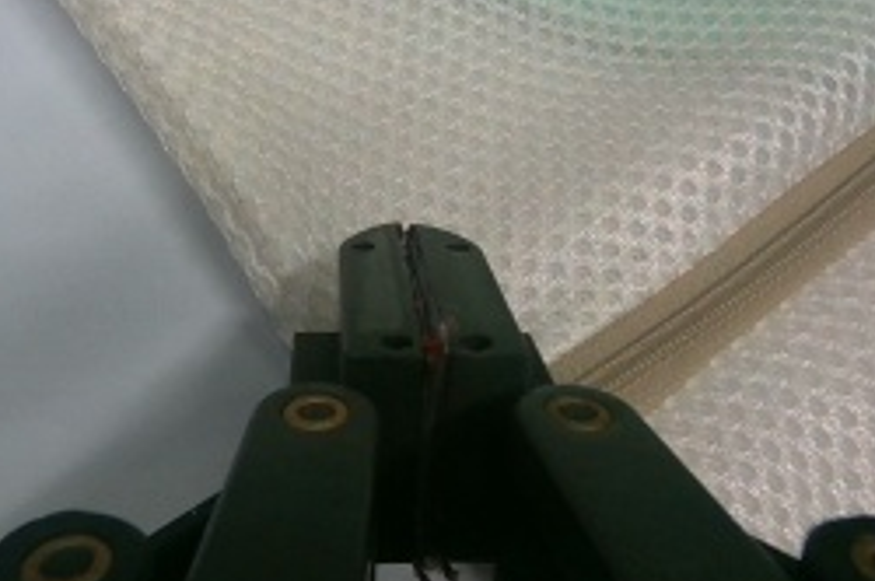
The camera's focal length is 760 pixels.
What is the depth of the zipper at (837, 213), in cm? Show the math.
Actual size: about 1.3 cm
Edges: (810, 175), (857, 240)
Size in pixels = sqrt((857 - 810)^2 + (240 - 175)^2) = 80 px
Distance = focal length * actual size / size in pixels = 760 * 1.3 / 80 = 12.3 cm
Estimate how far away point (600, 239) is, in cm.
10.4
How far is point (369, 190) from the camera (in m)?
0.107
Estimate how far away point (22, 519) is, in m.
0.099
